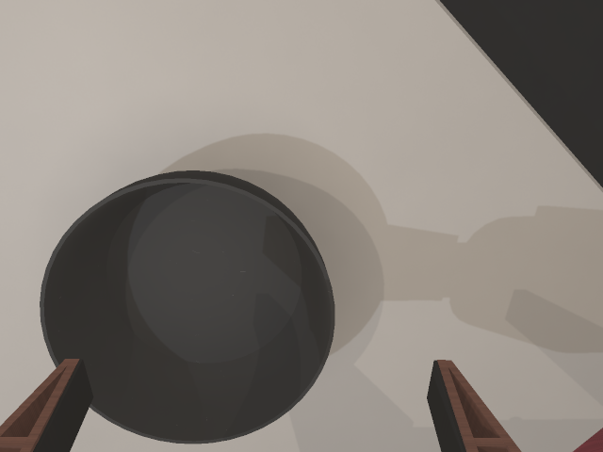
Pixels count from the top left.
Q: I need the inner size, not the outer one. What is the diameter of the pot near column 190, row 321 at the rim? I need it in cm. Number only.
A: 11
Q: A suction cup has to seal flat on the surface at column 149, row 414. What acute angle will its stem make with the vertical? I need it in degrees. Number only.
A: 88
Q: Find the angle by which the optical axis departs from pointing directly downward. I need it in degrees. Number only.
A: 17
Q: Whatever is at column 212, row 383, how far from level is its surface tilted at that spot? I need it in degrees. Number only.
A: 69
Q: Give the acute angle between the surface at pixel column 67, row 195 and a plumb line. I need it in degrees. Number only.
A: 90
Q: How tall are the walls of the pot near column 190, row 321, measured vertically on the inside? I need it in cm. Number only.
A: 4
